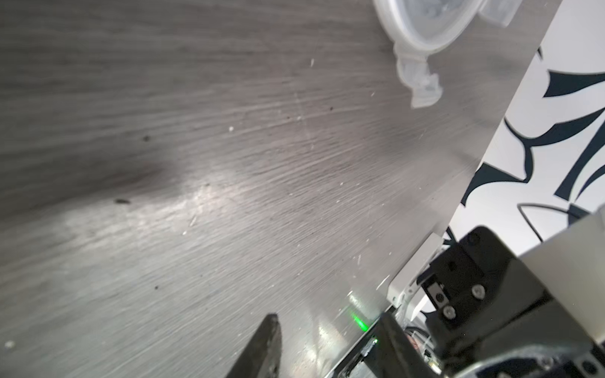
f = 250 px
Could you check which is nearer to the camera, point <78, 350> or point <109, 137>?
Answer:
Point <109, 137>, by the look of it.
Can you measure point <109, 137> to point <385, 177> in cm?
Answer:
Somewhere around 18.4 centimeters.
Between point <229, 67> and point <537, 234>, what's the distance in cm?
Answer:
Roughly 65.8 centimeters in a straight line.
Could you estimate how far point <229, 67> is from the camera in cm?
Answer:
About 8.7 centimeters from the camera.
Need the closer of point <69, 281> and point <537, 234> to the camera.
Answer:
Point <69, 281>, it seems.
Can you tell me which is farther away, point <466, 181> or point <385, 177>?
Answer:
Probably point <466, 181>.
